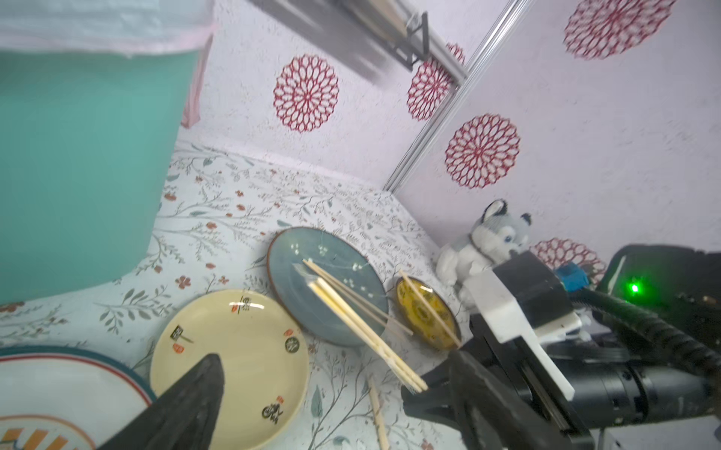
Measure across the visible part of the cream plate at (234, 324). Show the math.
Physical span ≈ 14.5 cm
Opposite edges: (180, 310), (289, 422)
Apparent span = √((289 - 180)² + (422 - 310)²) = 156 px
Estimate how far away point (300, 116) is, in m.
0.633
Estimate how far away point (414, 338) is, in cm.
43.0
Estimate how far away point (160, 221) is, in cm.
33.0
